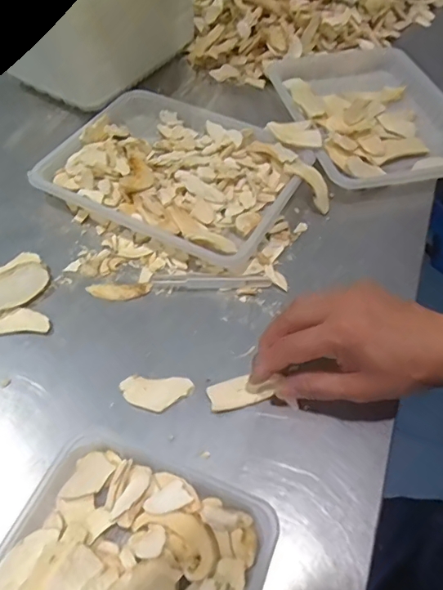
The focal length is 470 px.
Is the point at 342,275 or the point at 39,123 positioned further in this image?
the point at 39,123

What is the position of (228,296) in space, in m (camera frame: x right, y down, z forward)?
(0.007, 0.001, 0.445)

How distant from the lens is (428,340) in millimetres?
318

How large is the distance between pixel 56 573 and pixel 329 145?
487mm

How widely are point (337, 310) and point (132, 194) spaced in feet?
0.859

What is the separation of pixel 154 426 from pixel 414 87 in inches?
21.67

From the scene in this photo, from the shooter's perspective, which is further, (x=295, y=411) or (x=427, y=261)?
(x=427, y=261)

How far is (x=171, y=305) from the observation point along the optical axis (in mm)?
441

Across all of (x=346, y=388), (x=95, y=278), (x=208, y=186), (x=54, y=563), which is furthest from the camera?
(x=208, y=186)

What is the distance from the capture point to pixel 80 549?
0.300 meters

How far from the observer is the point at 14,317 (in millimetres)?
423

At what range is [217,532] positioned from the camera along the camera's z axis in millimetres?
319

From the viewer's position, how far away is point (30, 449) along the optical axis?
36.6cm

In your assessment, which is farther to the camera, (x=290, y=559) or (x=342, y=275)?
(x=342, y=275)

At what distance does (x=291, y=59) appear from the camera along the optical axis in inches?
25.28

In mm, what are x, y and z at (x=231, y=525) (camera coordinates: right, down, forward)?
(7, 155, 318)

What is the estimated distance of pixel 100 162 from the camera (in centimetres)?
51.6

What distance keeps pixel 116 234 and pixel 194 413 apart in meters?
0.209

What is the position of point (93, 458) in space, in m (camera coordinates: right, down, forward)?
(-0.093, 0.118, 0.343)

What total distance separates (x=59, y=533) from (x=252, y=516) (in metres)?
0.127

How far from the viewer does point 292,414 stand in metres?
0.380

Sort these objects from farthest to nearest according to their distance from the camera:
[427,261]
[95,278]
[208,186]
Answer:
1. [427,261]
2. [208,186]
3. [95,278]

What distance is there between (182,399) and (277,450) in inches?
3.36
